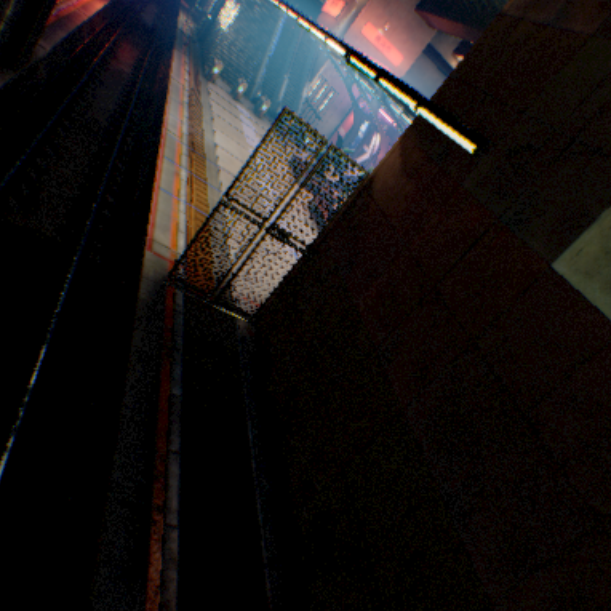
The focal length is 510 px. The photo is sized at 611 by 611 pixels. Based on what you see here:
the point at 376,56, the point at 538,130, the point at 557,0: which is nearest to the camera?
the point at 538,130

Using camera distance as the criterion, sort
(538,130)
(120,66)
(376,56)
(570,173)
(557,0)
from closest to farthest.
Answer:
(570,173)
(538,130)
(557,0)
(120,66)
(376,56)

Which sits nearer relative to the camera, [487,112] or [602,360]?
[602,360]

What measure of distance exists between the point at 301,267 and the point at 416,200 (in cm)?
387

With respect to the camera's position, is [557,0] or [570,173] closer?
[570,173]

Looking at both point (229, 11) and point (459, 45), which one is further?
point (459, 45)

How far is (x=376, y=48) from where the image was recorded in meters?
45.9

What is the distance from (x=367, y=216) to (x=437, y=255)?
9.84ft

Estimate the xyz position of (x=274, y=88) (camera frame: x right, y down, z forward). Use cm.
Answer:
(-248, -1850, 4518)

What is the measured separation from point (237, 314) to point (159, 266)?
7.33 ft

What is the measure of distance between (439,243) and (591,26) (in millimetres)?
4230

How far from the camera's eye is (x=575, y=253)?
6.46 metres

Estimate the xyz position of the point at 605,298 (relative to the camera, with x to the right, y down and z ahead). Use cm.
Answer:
(359, -9, 582)

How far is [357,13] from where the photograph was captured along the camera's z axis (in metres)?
45.1

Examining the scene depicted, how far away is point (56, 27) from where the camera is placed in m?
22.9

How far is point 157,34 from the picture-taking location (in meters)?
43.2

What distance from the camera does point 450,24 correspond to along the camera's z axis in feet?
127

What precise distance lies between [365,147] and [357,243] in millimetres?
32811

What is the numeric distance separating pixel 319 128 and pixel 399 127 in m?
22.6

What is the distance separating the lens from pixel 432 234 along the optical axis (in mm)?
9172

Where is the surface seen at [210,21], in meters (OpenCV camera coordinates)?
(-8.22, -25.15, 47.69)

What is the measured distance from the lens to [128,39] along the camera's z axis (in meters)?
36.6

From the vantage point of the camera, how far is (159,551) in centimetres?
700
